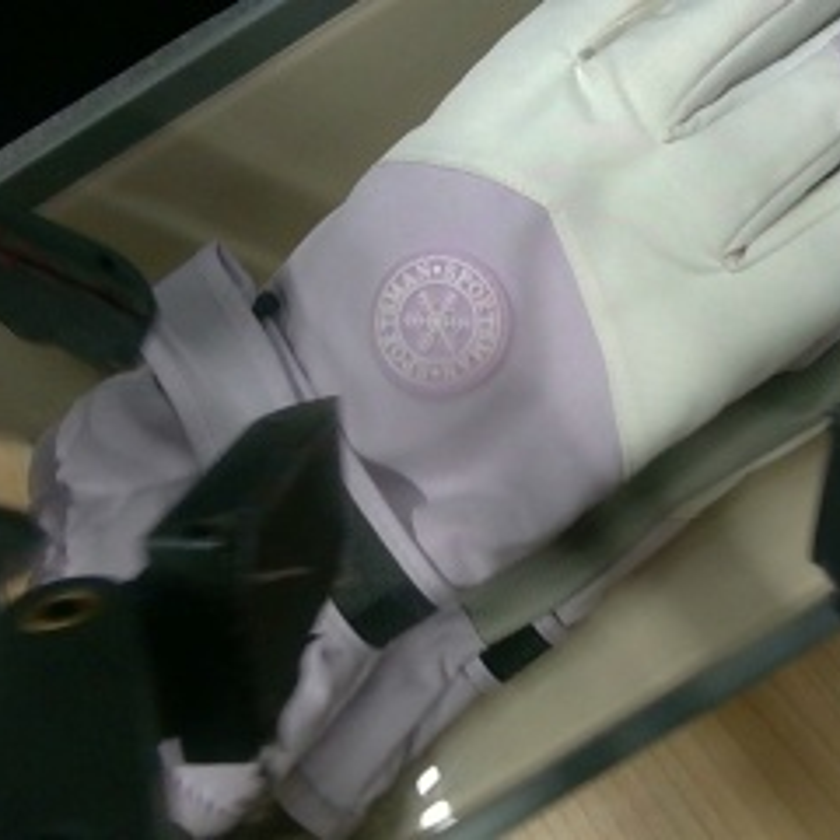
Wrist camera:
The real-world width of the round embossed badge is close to 0.028 meters.
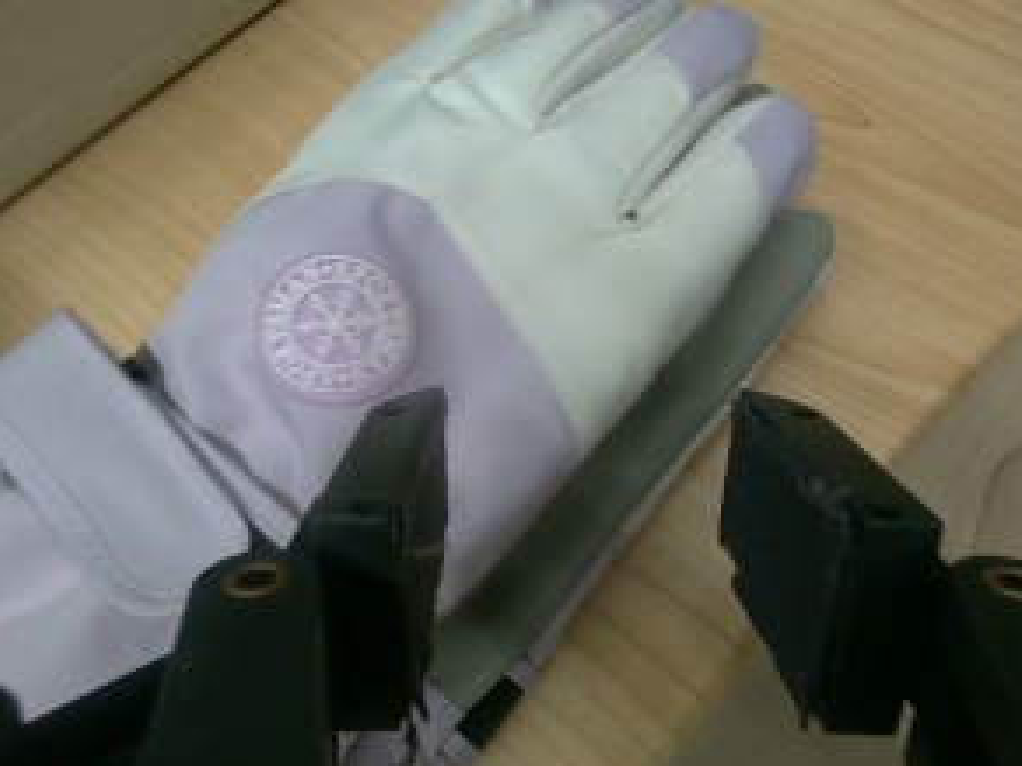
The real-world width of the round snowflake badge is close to 0.028 meters.
